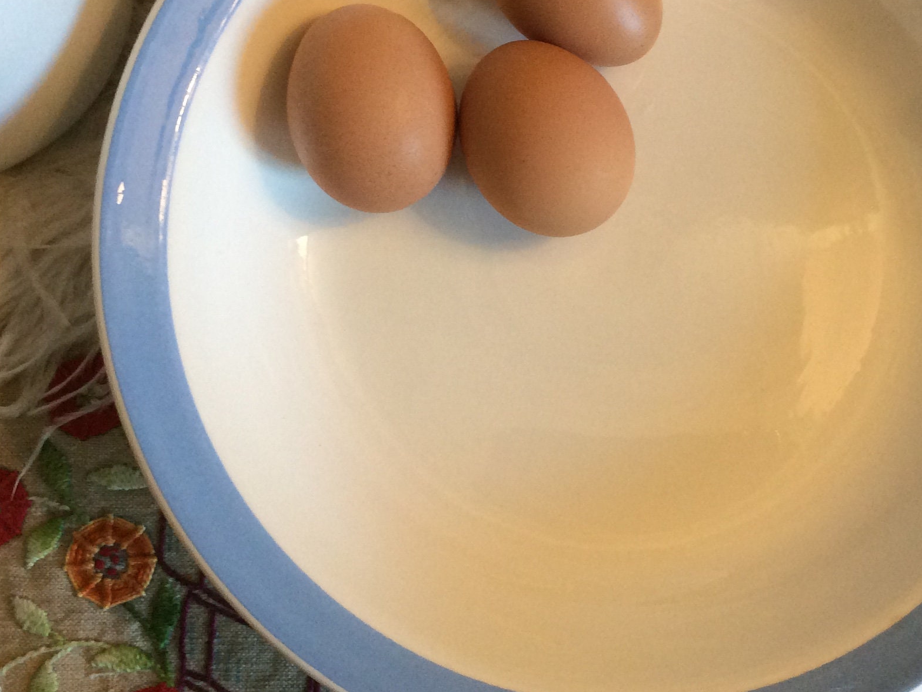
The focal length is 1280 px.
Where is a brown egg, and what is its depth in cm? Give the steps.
Position in the image: (371, 108)
Edges: (348, 6), (392, 210)
Apparent size = √((392 − 348)² + (210 − 6)²) = 209 px
Actual size ≈ 5.4 cm
Depth = focal length × actual size ÷ apparent size = 1280 × 5.4 ÷ 209 = 33.1 cm
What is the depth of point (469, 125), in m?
0.35
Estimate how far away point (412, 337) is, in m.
0.36
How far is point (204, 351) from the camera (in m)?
0.34
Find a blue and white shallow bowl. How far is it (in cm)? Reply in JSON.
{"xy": [662, 351], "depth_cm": 36.0}
